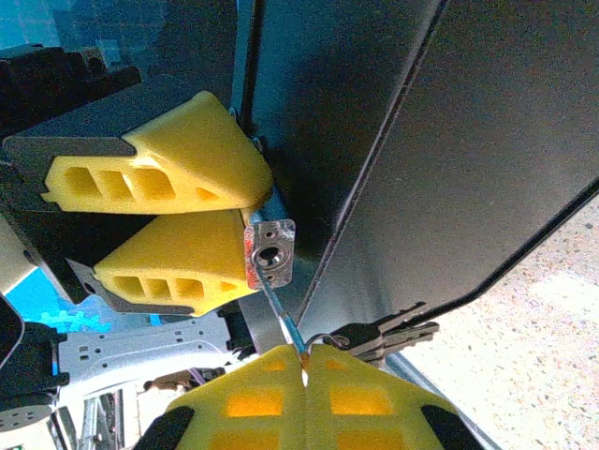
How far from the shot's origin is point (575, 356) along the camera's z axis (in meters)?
0.221

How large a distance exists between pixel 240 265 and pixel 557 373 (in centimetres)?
22.8

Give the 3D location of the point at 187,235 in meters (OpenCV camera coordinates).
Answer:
(-0.043, 0.003, 0.139)

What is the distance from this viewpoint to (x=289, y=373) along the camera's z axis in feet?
0.244

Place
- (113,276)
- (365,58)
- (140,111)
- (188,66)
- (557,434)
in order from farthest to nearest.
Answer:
(188,66)
(557,434)
(113,276)
(140,111)
(365,58)

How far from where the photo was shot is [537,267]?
0.232 m

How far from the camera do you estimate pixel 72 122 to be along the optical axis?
4.10 inches

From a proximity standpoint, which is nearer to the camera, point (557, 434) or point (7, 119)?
point (7, 119)

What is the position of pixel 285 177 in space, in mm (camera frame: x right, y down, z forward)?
(-5, -18, 128)

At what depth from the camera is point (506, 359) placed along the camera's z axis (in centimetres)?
26.6

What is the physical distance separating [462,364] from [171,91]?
30.3 centimetres

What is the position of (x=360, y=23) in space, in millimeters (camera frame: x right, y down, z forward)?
(13, -43, 76)

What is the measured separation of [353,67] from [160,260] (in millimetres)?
92

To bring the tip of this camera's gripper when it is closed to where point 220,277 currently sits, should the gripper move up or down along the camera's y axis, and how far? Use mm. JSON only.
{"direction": "up", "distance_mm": 18}

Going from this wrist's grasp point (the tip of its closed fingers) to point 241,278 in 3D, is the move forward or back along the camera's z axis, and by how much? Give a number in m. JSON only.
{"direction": "forward", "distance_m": 0.030}

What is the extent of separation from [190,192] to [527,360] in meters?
0.259

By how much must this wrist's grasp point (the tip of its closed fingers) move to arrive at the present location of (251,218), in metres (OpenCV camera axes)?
(-0.016, -0.037, 0.014)

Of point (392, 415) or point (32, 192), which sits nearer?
point (392, 415)

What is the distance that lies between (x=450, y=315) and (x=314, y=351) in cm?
26.1

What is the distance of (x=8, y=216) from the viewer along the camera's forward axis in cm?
12.3

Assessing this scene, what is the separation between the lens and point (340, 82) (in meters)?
0.088

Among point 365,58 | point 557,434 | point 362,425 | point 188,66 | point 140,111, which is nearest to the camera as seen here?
point 362,425

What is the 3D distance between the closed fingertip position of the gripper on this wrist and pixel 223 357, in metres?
0.436

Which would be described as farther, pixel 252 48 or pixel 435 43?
pixel 252 48

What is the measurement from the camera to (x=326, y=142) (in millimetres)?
100

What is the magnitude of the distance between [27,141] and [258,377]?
0.294 ft

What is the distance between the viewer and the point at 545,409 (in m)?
0.245
